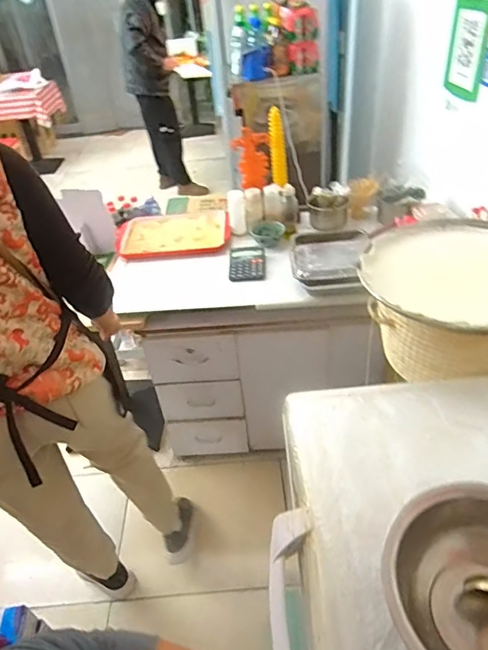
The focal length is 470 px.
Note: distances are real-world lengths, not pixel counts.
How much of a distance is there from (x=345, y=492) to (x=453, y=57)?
1.763m

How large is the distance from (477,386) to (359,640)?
1.712 feet

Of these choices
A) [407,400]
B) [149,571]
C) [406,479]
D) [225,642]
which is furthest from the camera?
[149,571]

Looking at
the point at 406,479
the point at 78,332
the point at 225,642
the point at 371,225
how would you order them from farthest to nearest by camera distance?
the point at 371,225 → the point at 225,642 → the point at 78,332 → the point at 406,479

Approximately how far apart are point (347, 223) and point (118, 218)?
954 millimetres

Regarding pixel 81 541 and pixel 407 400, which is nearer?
pixel 407 400

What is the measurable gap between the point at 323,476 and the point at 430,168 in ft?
4.899

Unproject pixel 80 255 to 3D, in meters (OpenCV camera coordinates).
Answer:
(-0.344, -0.146, 0.985)

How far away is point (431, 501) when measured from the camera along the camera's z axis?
25.59 inches

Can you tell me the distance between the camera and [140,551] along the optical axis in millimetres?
1672

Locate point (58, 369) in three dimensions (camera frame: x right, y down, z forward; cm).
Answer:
(-38.6, 9.2, 97.5)

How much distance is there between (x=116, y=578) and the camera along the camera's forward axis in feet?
5.009

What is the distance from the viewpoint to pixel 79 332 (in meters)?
1.041

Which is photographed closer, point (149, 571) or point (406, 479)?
point (406, 479)

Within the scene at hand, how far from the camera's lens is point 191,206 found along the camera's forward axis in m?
2.291

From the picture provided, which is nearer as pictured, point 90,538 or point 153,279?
point 90,538

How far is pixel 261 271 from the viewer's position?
156.8 cm

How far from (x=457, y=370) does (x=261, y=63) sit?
1.824 meters

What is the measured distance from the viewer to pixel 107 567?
1475 millimetres

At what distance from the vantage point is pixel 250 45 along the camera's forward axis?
229.2cm

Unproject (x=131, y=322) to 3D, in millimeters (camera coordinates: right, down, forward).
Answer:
(-354, -7, 1473)

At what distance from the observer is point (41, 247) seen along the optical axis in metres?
0.933

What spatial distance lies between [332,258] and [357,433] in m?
0.736
